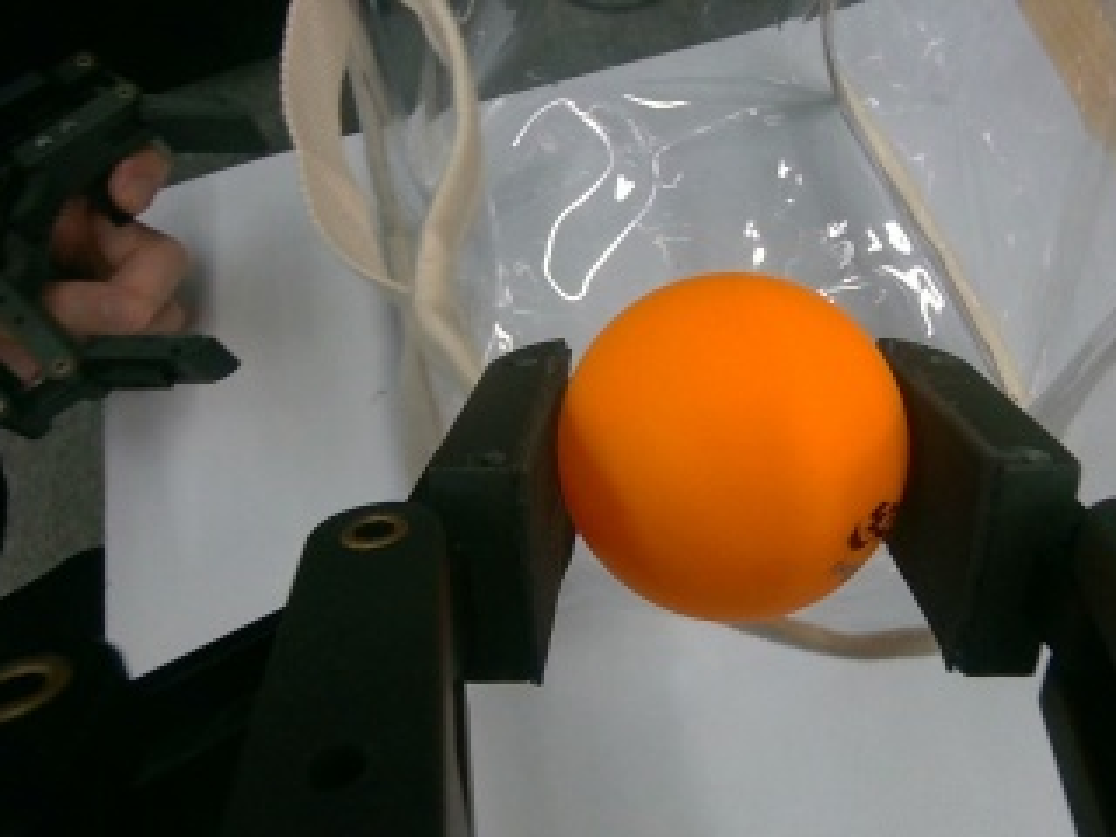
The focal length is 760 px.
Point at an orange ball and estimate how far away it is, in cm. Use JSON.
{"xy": [734, 416], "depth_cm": 8.4}
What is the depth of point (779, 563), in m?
0.085
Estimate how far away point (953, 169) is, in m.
0.360
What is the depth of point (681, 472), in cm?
8.4
